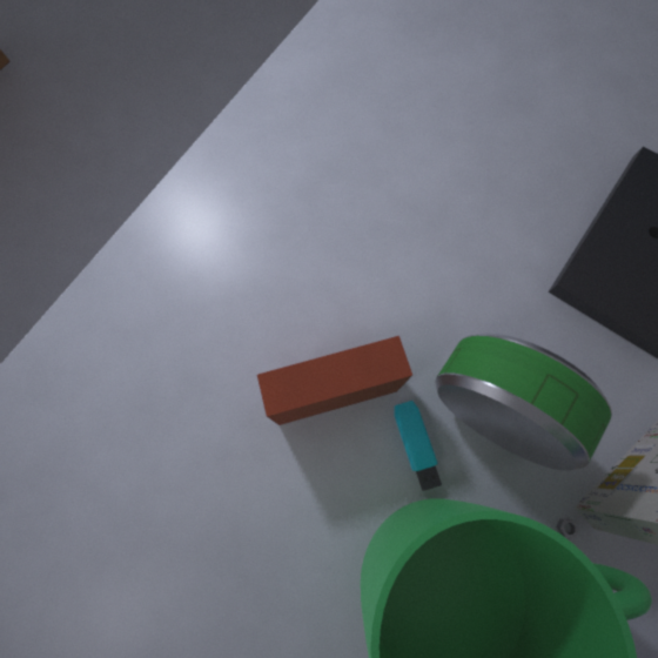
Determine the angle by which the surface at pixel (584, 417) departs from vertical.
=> 63°
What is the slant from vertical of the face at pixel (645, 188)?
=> 90°
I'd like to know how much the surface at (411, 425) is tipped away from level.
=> 0°
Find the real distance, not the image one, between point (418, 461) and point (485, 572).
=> 70 millimetres
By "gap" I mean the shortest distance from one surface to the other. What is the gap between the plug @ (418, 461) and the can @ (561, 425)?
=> 16 millimetres
